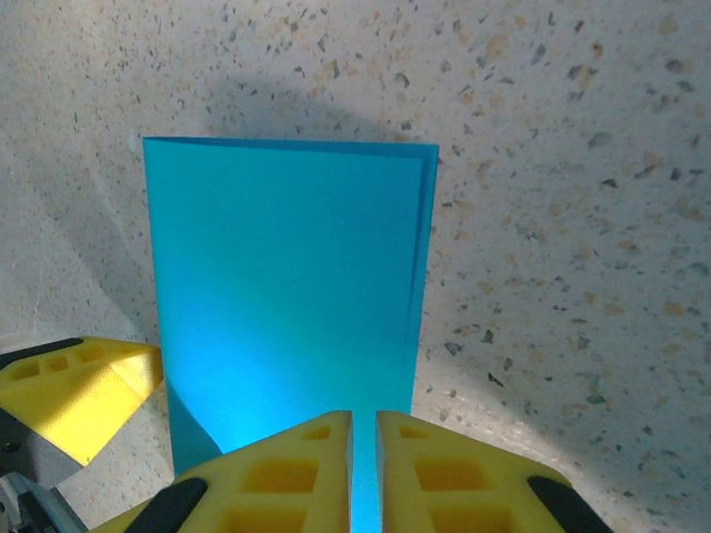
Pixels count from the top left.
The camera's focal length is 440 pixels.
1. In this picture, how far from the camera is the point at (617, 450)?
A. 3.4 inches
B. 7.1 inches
A
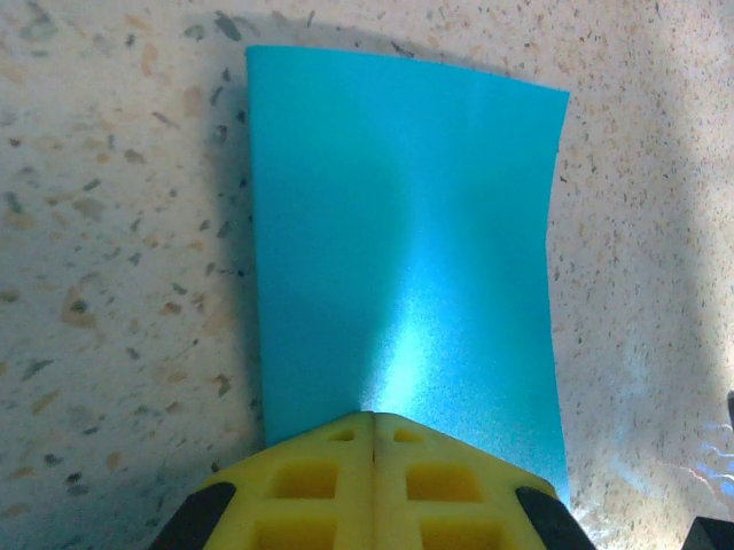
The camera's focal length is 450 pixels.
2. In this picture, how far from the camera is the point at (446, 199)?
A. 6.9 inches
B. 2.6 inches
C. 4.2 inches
C
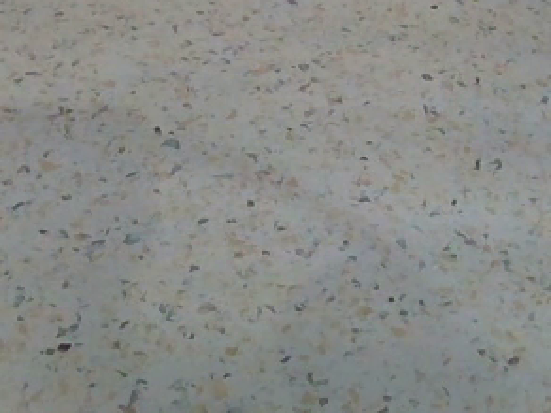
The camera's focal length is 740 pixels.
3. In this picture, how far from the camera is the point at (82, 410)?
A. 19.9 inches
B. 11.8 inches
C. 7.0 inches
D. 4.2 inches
C
